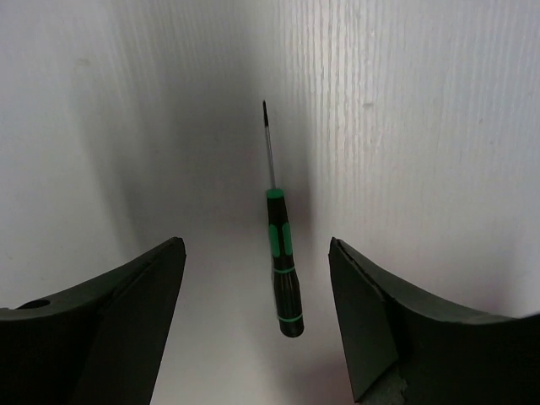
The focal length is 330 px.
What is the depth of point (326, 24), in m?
0.161
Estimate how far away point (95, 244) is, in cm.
20.9
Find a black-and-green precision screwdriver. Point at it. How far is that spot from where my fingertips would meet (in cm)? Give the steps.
Where the fingertips would meet: pixel (256, 244), depth ≈ 14.9 cm
Black-and-green precision screwdriver: pixel (285, 278), depth ≈ 20.5 cm
Forward = object depth − fingertip depth = 20.5 − 14.9 = 5.6 cm
Right of the fingertips ≈ 1.6 cm
Down from the fingertips ≈ 2.8 cm
Straight-line distance = √(forward² + right² + down²) = √(5.6² + 1.6² + 2.8²) = 6.5 cm
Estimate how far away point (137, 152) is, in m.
0.186
